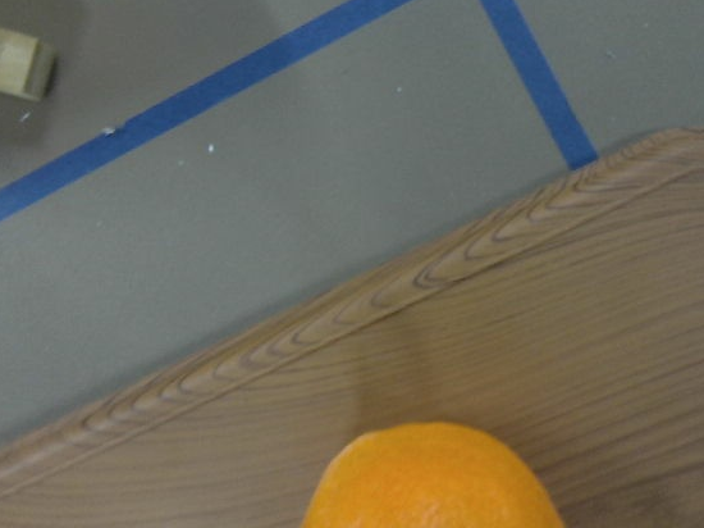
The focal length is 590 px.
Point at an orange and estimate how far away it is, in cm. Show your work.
Position in the image: (411, 476)
Endpoints: (324, 475), (533, 475)
Span in the image = 533 − 324 = 209 px
Physical span ≈ 5.3 cm
Depth = focal length × physical span ÷ span in the image = 590 × 5.3 ÷ 209 = 15.0 cm
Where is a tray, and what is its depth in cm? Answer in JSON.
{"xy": [616, 323], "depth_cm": 17.8}
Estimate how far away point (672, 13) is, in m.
0.20
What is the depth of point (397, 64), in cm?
19.9
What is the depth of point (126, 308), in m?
0.20
